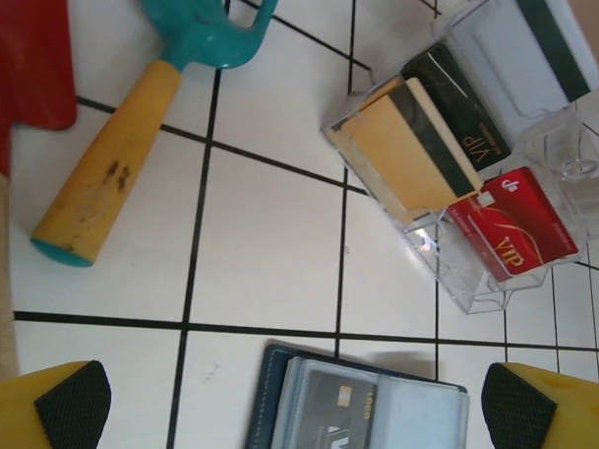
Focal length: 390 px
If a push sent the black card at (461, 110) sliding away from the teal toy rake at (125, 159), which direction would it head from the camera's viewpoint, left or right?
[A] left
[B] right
[B]

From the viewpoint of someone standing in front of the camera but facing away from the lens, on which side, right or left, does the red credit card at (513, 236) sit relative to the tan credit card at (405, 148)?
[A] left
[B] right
[B]

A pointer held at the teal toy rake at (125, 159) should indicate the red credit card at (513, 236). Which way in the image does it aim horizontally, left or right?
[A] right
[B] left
[A]

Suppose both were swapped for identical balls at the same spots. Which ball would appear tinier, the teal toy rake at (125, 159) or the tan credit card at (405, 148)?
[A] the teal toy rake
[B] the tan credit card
[B]

